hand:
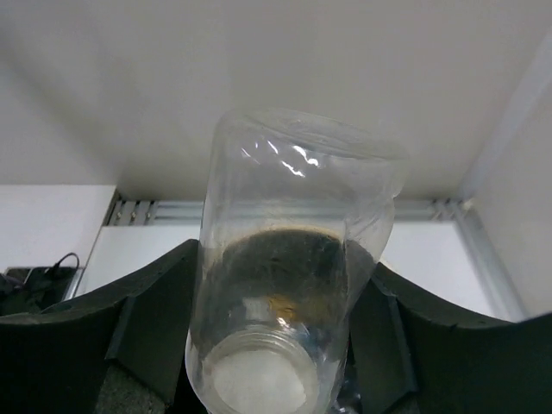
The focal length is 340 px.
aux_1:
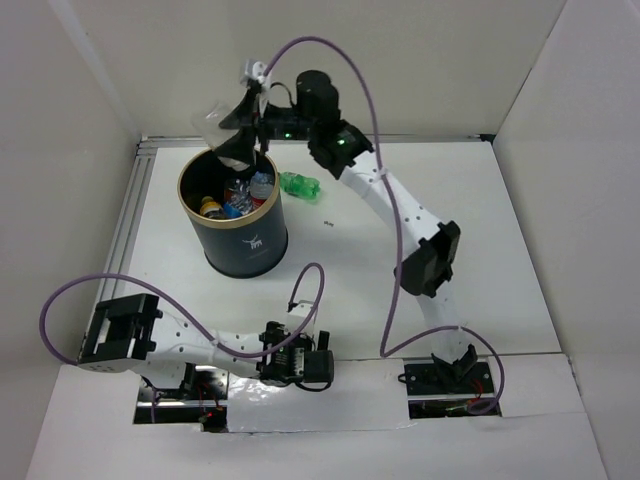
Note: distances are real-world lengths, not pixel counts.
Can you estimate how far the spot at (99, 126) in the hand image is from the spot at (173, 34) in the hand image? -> 22.6 cm
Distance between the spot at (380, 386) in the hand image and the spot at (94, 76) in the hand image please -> 58.2 cm
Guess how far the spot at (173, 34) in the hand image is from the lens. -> 46.8 cm
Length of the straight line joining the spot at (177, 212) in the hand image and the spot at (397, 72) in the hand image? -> 48.2 cm
